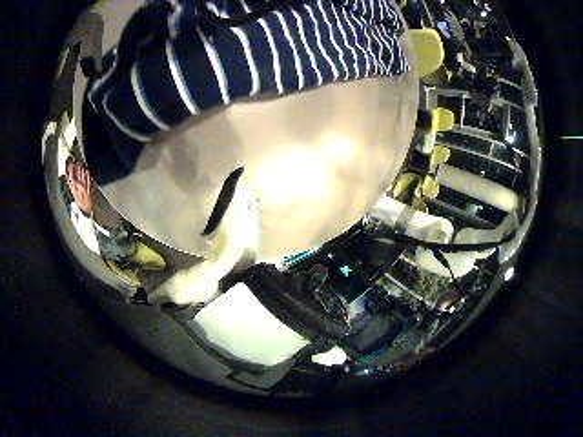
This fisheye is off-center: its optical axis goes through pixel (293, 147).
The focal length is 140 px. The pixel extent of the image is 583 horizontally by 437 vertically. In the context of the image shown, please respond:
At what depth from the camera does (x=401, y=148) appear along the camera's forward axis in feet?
1.19

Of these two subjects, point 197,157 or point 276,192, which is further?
point 276,192

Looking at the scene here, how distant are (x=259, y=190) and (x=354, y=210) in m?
0.25

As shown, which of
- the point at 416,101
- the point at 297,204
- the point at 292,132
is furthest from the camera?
the point at 416,101

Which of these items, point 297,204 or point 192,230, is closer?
point 192,230

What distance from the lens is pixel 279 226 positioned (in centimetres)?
20.5

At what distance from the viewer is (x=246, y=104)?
0.486 feet

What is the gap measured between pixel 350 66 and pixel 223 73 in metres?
0.17

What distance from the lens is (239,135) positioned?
15.2 cm

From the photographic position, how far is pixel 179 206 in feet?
0.42

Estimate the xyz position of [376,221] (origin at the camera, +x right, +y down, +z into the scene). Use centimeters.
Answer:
(33.3, 29.8, 46.2)

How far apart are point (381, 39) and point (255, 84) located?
11.27 inches

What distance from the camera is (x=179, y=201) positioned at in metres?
0.13

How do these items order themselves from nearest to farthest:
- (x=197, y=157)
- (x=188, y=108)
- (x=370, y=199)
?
(x=188, y=108)
(x=197, y=157)
(x=370, y=199)

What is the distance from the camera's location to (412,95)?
1.173 ft

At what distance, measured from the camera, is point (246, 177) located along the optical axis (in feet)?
0.54

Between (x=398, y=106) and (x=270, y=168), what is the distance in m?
0.37

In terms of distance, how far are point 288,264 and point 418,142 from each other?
3.58m

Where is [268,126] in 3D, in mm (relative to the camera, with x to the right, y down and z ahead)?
(-30, -26, 166)

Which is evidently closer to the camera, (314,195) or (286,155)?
(286,155)

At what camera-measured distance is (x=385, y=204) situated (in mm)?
408

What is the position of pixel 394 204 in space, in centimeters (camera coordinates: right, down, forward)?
(35.0, 20.0, 38.9)

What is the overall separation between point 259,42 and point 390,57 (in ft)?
0.92
